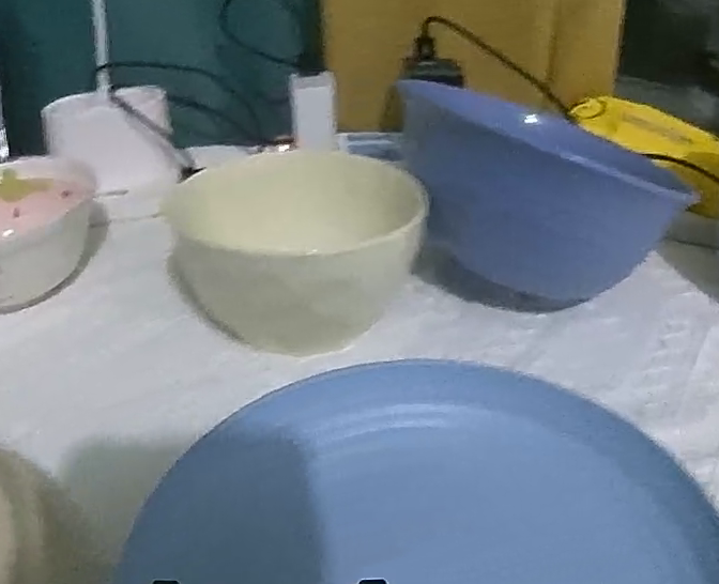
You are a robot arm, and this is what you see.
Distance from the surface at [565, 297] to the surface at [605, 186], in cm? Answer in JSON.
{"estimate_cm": 8}
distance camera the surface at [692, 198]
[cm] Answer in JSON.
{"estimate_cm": 29}
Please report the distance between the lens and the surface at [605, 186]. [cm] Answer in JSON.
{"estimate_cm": 26}
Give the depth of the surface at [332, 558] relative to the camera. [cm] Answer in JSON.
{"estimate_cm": 20}
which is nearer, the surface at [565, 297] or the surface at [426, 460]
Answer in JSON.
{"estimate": "surface at [426, 460]"}
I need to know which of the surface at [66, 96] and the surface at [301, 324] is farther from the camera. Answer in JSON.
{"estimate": "surface at [66, 96]"}
